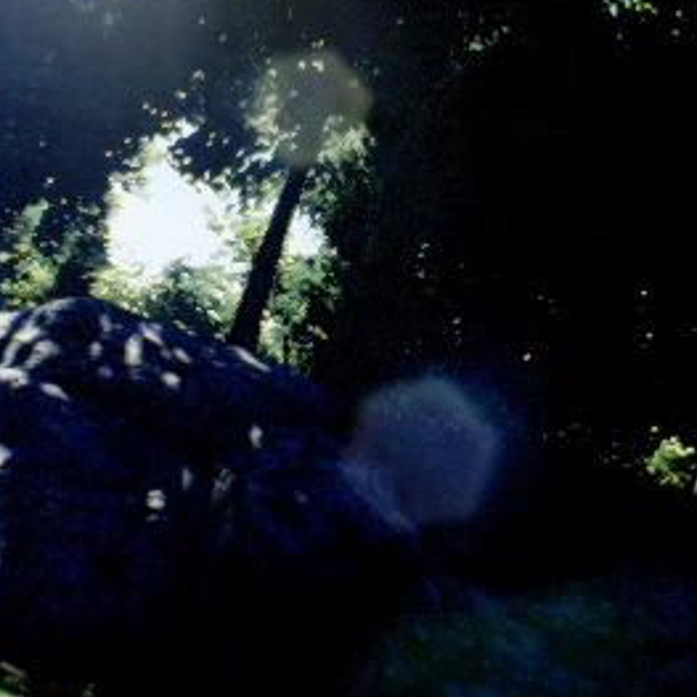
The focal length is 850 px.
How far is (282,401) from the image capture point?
969 centimetres

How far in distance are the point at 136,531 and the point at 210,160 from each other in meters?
22.6

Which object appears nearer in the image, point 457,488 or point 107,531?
point 107,531

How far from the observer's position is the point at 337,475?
7942mm

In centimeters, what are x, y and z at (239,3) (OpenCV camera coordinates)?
(-300, -955, 2248)

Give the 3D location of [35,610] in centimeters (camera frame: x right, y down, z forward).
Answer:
(-234, 192, 663)

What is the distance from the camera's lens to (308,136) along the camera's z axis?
21877mm

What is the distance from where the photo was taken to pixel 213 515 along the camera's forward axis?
753 cm

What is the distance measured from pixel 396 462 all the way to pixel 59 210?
38540 mm

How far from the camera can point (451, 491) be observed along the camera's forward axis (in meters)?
8.74

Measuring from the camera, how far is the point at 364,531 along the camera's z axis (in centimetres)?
719

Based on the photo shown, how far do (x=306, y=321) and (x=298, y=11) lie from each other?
17.8 m

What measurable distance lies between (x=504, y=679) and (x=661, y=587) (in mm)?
2003

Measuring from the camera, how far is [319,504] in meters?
7.45

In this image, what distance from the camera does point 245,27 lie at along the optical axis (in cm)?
2393

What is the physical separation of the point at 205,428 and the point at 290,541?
2104 mm

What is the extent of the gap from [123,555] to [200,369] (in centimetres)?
279

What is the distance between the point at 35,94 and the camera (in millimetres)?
39085

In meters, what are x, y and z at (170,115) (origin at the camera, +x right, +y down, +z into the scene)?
(-6.46, -8.58, 30.16)
